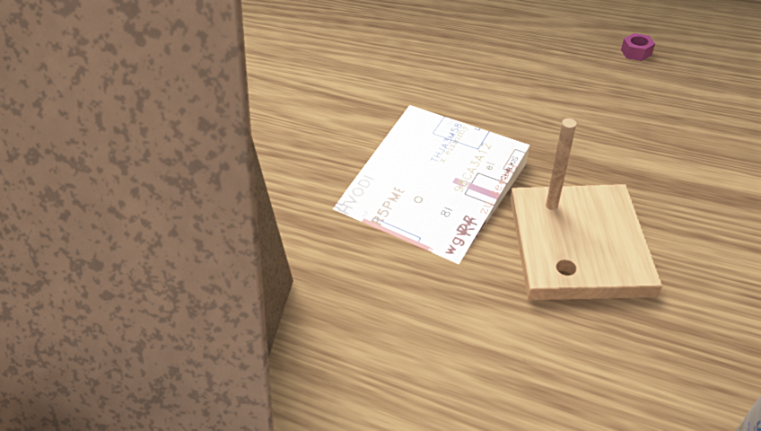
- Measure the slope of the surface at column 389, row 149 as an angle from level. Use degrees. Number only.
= 9
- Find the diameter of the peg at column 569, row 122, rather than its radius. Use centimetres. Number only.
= 0.7
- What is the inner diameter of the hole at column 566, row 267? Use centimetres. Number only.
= 1.0
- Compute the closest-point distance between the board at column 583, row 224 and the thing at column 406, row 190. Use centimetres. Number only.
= 0.4
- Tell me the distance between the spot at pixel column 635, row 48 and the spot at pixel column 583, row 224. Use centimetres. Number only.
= 18.3
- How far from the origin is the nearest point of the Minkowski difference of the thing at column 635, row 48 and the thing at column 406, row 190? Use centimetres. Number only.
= 14.0
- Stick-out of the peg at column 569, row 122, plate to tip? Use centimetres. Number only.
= 5.9
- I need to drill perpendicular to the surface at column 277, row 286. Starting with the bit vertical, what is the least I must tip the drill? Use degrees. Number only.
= 90
